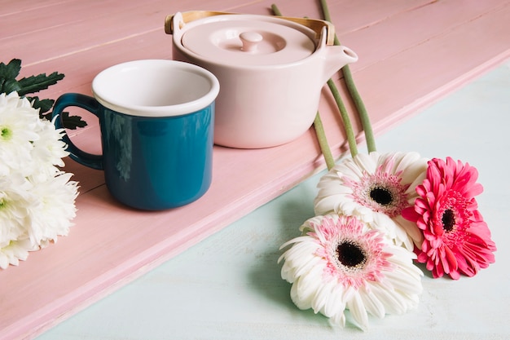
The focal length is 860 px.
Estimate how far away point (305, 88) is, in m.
0.68
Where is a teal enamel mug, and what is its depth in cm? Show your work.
Position in the image: (151, 131)
Opposite edges: (126, 63), (175, 206)
Size in pixels = √((175 − 126)² + (206 − 63)²) = 151 px
Real size ≈ 10.7 cm
Depth = focal length × real size / size in pixels = 860 × 10.7 / 151 = 60.9 cm
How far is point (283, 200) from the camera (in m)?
0.68
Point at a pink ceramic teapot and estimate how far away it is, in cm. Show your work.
Position in the image: (260, 72)
Opposite edges: (165, 28), (318, 98)
Size in pixels = √((318 − 165)² + (98 − 28)²) = 168 px
Real size ≈ 13.3 cm
Depth = focal length × real size / size in pixels = 860 × 13.3 / 168 = 68.1 cm
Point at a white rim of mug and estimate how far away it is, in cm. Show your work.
Position in the image: (159, 108)
Opposite edges: (94, 95), (219, 89)
Size in pixels = √((219 − 94)² + (95 − 89)²) = 125 px
Real size ≈ 8.4 cm
Depth = focal length × real size / size in pixels = 860 × 8.4 / 125 = 57.8 cm
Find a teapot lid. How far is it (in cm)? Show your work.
Position in the image: (248, 41)
Opposite edges: (182, 37), (314, 44)
Size in pixels = √((314 − 182)² + (44 − 37)²) = 132 px
Real size ≈ 10.6 cm
Depth = focal length × real size / size in pixels = 860 × 10.6 / 132 = 69.1 cm
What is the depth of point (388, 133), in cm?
79.3
